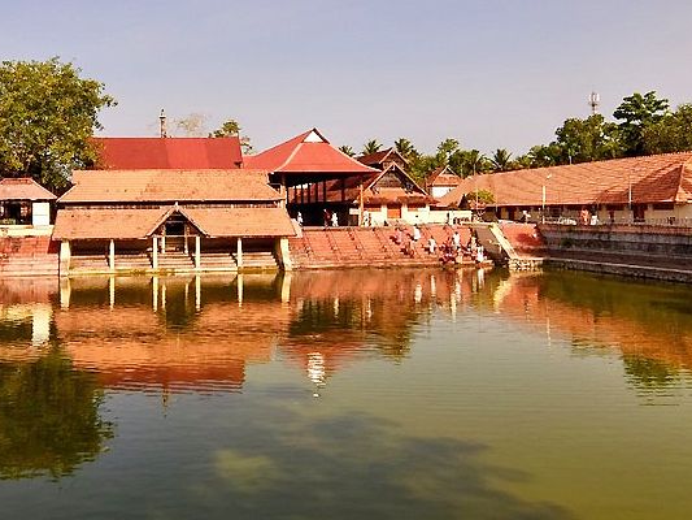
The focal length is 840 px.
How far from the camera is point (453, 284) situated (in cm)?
4338

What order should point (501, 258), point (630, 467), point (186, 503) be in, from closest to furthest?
point (186, 503) < point (630, 467) < point (501, 258)

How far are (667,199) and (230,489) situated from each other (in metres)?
47.7

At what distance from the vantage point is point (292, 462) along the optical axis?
45.5 feet

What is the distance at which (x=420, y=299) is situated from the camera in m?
36.9

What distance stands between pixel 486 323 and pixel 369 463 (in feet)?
56.2

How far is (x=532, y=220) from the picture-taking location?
6892 centimetres

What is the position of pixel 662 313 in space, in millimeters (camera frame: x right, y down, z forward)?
(11372, 1961, 32441)

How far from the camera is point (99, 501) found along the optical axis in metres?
11.8

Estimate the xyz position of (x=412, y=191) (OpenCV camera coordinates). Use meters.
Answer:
(4.64, -4.95, 62.39)

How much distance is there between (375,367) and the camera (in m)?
22.1

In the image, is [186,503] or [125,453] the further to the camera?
[125,453]

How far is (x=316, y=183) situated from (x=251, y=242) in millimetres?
14197

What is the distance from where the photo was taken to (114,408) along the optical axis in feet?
56.6

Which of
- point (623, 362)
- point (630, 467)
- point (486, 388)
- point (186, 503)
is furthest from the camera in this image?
point (623, 362)

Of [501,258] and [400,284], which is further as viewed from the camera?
[501,258]

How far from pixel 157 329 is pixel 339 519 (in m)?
17.8

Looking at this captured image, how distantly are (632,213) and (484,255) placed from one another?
11989mm

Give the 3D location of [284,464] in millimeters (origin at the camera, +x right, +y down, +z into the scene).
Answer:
(-1013, 3326, 13710)

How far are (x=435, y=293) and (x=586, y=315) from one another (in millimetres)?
8335

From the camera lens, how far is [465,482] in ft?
42.6

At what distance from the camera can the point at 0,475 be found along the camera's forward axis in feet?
42.1

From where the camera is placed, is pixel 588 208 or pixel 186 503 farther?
pixel 588 208
